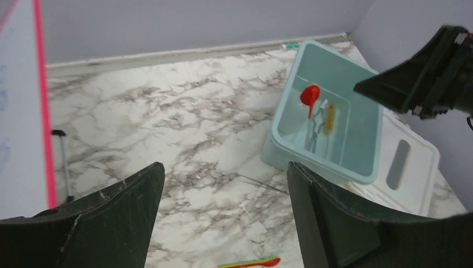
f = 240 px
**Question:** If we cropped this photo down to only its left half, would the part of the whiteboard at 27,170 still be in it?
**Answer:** yes

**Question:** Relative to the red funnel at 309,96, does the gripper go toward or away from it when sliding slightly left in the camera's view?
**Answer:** away from

